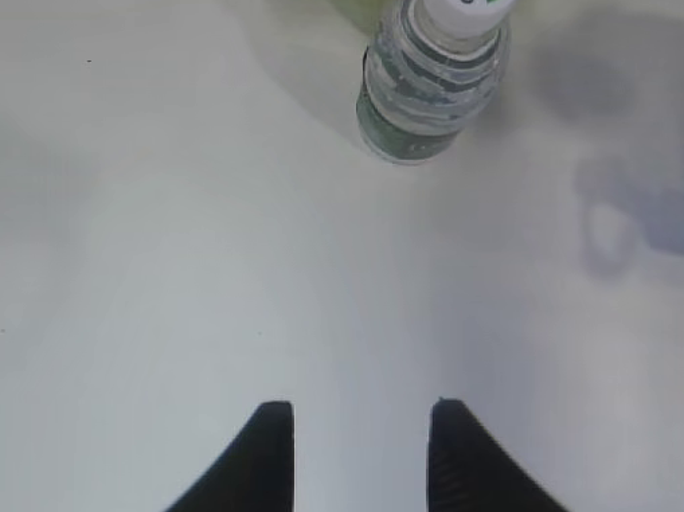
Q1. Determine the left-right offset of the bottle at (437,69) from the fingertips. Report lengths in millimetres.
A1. Right 30 mm

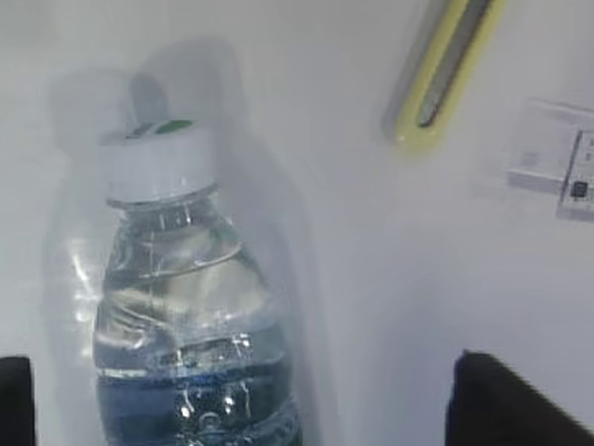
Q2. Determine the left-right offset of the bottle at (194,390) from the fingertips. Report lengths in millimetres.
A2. Left 12 mm

